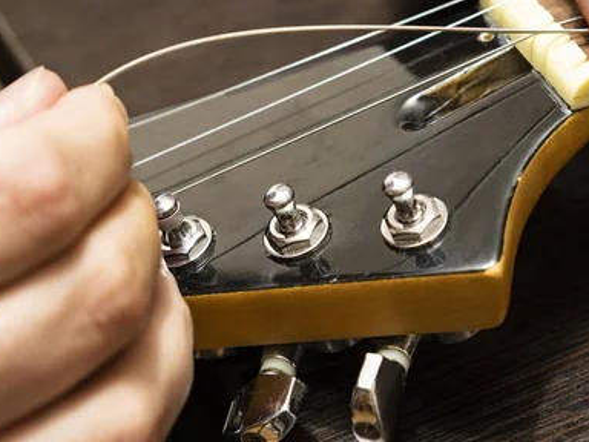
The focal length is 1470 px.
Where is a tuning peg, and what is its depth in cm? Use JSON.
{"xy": [411, 215], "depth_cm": 26.5}
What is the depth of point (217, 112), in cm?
30.1
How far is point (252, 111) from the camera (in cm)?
30.0
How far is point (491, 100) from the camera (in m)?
0.289
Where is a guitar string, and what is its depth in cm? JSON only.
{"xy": [332, 49], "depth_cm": 31.0}
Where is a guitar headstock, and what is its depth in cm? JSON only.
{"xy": [348, 188], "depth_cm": 27.9}
